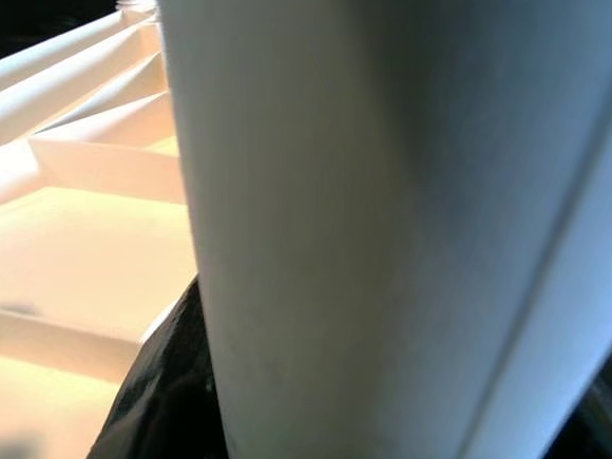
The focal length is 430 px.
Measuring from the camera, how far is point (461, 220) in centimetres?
4.5

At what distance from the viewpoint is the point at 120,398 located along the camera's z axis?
6.2 cm

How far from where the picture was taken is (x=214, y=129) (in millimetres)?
49

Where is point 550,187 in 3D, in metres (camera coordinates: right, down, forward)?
(0.025, -0.004, 0.044)

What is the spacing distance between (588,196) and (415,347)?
0.026 meters

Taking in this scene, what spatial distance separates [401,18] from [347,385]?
44 millimetres

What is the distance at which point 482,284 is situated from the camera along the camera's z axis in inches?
1.91

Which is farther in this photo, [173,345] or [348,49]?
[173,345]

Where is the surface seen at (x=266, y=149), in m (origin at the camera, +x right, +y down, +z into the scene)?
(-0.004, -0.009, 0.046)

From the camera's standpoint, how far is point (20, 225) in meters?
0.240

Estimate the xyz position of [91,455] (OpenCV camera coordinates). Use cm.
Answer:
(-2.9, 3.1, 5.8)

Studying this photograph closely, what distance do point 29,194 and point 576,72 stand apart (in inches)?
11.63

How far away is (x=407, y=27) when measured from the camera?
0.037m

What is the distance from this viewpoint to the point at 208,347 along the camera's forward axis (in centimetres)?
6.5

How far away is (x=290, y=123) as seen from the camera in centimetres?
4.4

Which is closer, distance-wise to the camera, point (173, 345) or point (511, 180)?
point (511, 180)

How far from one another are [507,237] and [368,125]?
2.0 cm

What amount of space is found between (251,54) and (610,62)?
0.110 feet

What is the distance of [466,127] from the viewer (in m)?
0.041

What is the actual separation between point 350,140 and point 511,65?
0.053ft
